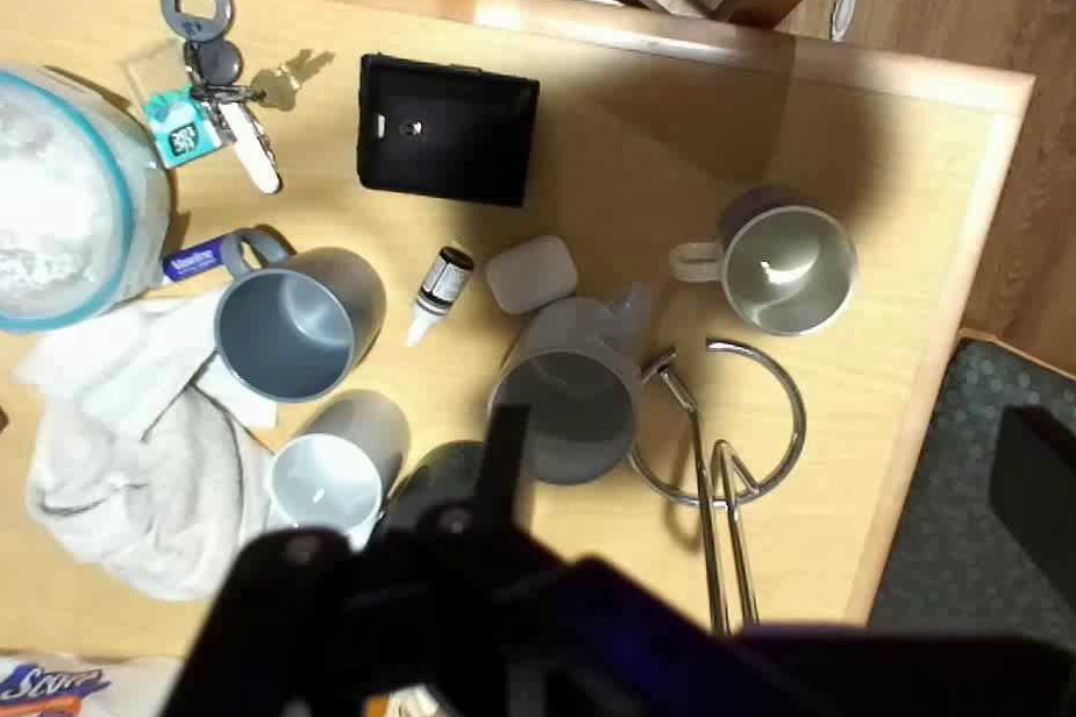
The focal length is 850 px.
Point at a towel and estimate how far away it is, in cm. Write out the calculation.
Position in the image: (147, 498)
Edges: (33, 456), (256, 441)
Apparent size = √((256 − 33)² + (456 − 441)²) = 224 px
True size ≈ 17.4 cm
Depth = focal length × true size / apparent size = 850 × 17.4 / 224 = 66.0 cm
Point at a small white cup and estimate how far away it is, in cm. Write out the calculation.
Position in the image: (333, 469)
Edges: (289, 441), (390, 486)
Apparent size = √((390 − 289)² + (486 − 441)²) = 111 px
True size ≈ 7.8 cm
Depth = focal length × true size / apparent size = 850 × 7.8 / 111 = 59.7 cm
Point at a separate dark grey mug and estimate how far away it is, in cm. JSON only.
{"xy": [301, 306], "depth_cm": 60.9}
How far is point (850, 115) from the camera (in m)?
0.554
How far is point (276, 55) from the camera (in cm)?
55.7
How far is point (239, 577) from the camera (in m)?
0.102
